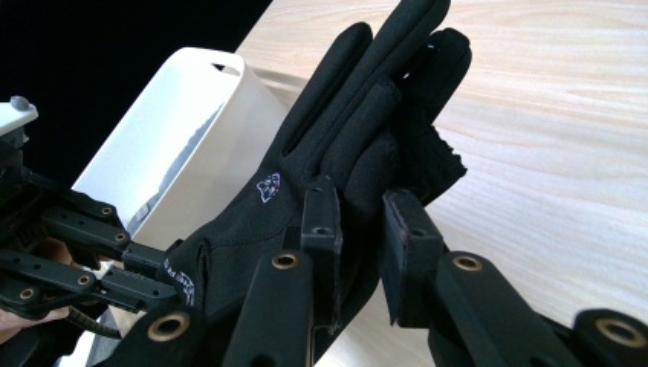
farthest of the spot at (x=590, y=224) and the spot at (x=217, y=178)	the spot at (x=217, y=178)
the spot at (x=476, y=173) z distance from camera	25.8 centimeters
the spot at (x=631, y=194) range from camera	20.2 centimeters
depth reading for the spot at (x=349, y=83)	10.4 centimeters
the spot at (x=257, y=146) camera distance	36.2 centimeters
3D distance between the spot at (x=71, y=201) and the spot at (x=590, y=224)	32.2 centimeters
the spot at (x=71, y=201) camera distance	20.3 centimeters
